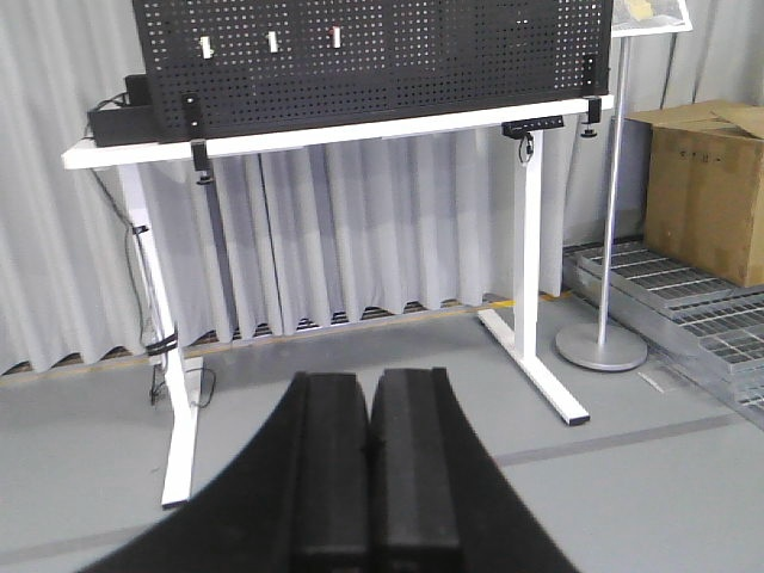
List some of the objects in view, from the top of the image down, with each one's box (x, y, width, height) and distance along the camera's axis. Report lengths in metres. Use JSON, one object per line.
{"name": "black pegboard", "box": [134, 0, 477, 141], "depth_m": 1.148}
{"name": "white curtain", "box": [0, 0, 764, 372], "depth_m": 1.989}
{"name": "metal sign stand", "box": [555, 37, 93, 334], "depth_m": 1.867}
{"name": "cardboard box", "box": [630, 100, 134, 186], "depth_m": 1.845}
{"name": "black box", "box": [88, 105, 71, 42], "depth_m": 1.170}

